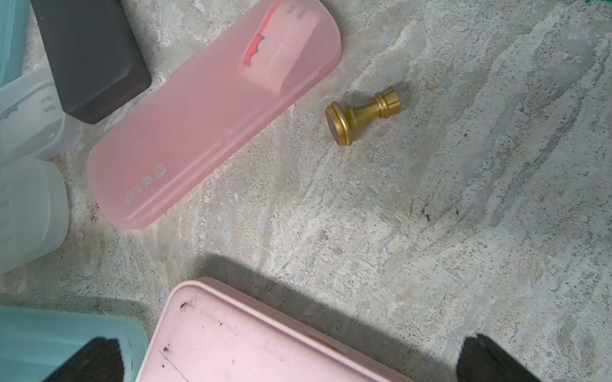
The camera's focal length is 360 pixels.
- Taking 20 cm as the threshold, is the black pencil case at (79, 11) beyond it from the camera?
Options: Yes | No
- Yes
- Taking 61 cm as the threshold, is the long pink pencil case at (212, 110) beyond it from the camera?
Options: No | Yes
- No
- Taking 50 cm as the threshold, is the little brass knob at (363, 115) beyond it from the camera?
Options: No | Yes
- No
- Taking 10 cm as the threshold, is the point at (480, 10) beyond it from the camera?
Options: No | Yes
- Yes
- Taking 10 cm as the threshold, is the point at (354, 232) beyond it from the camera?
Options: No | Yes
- Yes
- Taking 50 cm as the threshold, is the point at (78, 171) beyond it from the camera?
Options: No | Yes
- No
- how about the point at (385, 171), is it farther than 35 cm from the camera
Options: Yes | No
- No
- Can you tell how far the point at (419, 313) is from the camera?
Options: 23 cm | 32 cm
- 23 cm
